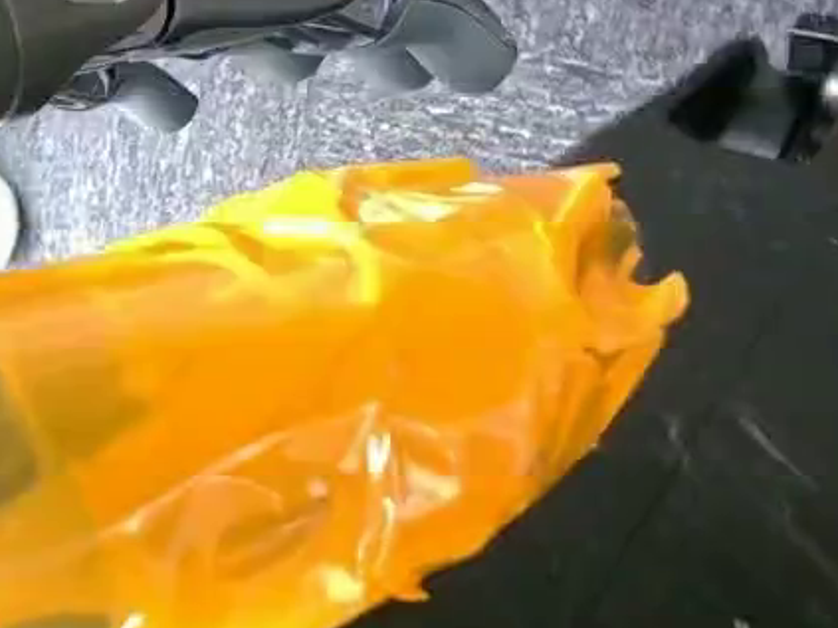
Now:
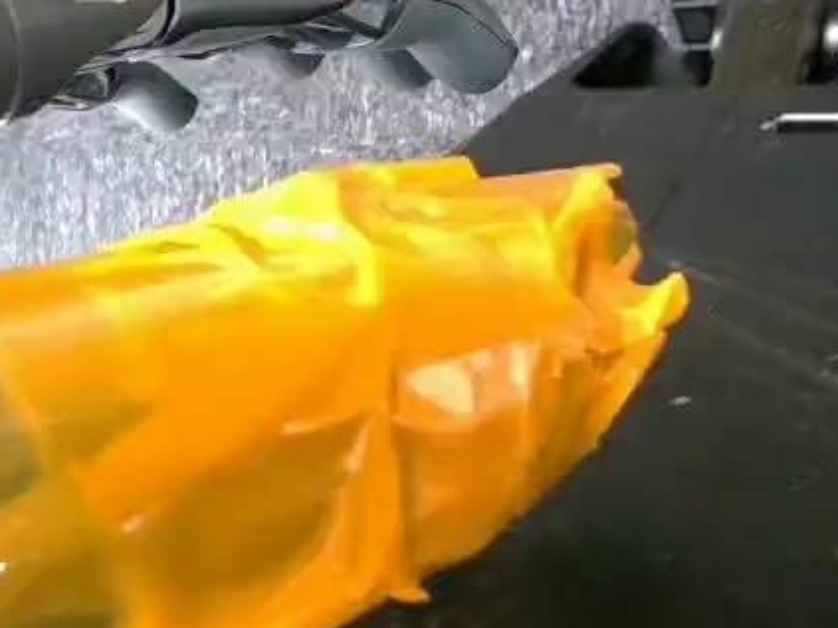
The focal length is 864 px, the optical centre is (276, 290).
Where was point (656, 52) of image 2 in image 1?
[756, 72]
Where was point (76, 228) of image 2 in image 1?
hidden
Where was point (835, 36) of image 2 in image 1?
out of view
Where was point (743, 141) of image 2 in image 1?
out of view
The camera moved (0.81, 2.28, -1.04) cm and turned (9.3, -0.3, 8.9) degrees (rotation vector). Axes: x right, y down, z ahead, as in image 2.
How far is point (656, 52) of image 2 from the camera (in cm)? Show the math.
Match in image 1: (756, 72)
Lens distortion: small
Without the rotation = (756, 72) rotated by (-9.3, 0.3, -8.9) degrees = (718, 147)
Parallax in y = 147 - 52 = 95 px
Pixels from centre = 147 - 290 = -143 px
Depth = (focal length * move down - pixels from centre * move ahead) / parallax = (864 * 2.28 - (-143) * (-1.04)) / 95 = (1969.92 - 148.72) / 95 = 1821.2 / 95 = 19.2 cm
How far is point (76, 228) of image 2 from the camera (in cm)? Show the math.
Match in image 1: hidden, so can't triangulate
Depth: about 84.6 cm
